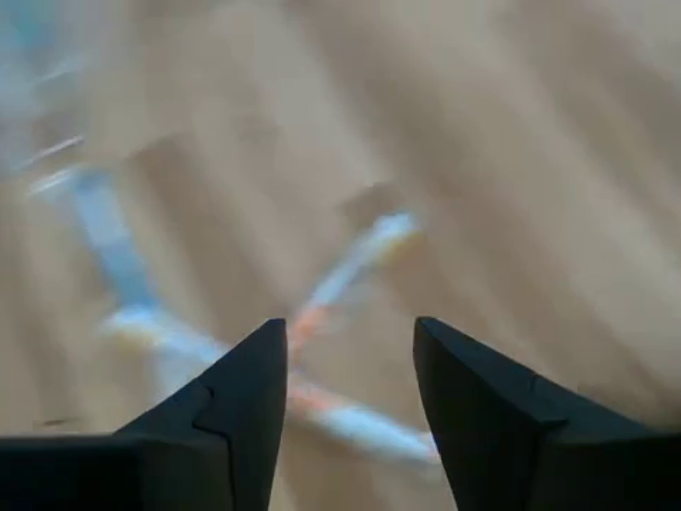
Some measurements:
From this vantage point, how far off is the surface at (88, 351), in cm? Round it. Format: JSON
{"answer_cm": 26}
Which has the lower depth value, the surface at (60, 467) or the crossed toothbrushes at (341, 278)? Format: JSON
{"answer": "surface at (60, 467)"}
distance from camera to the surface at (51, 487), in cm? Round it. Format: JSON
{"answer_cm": 3}
